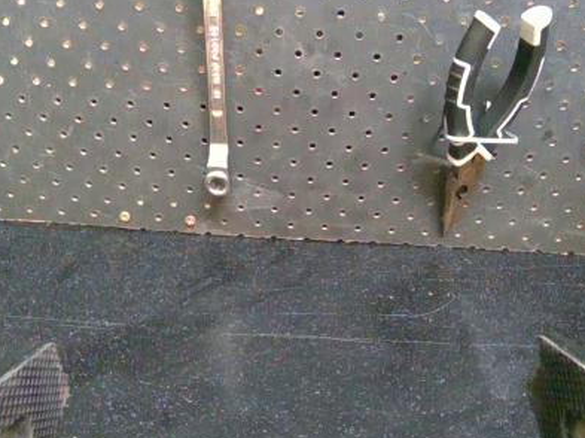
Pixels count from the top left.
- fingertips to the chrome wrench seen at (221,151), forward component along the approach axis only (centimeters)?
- approx. 24.0cm
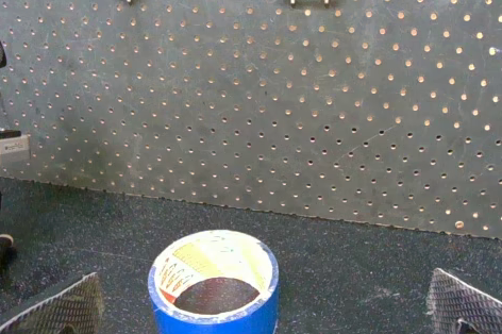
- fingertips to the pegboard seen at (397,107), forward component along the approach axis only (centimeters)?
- approx. 23.5cm
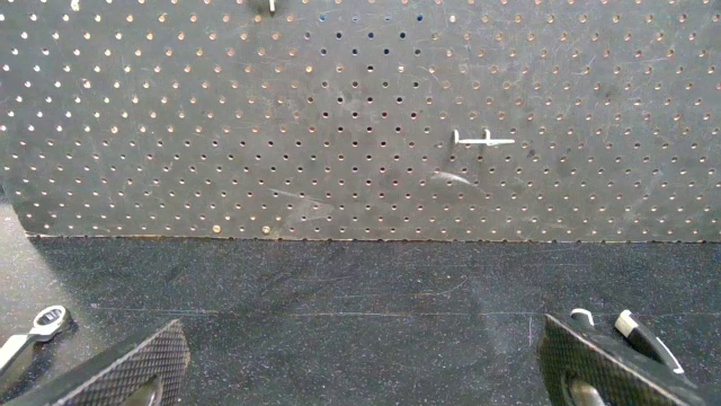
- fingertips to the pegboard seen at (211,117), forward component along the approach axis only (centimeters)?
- approx. 24.7cm
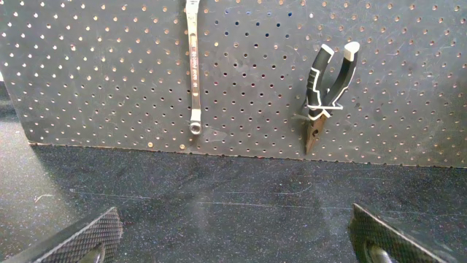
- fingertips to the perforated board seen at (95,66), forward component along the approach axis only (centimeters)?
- approx. 25.1cm
